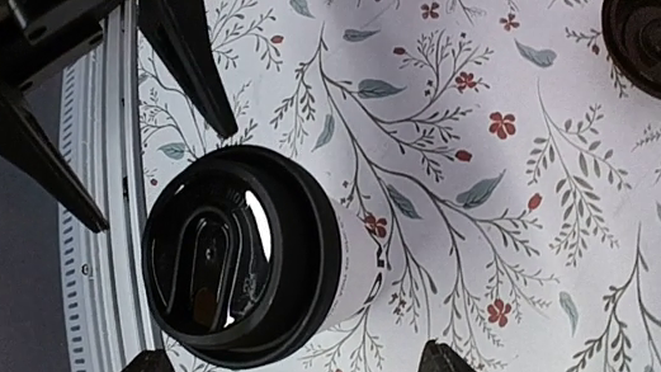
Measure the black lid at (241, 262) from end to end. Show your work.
Actual size ~ 8.0 cm
Edge pixels: (232, 148), (250, 364)
Size in the image = sqrt((250 - 232)**2 + (364 - 148)**2) = 217 px
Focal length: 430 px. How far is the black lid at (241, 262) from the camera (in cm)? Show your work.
Depth = focal length * actual size / size in the image = 430 * 8.0 / 217 = 15.9 cm
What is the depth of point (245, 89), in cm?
33.0
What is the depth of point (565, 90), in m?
0.212
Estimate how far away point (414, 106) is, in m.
0.258
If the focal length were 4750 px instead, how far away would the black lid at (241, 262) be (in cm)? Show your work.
Depth = focal length * actual size / size in the image = 4750 * 8.0 / 217 = 175.1 cm
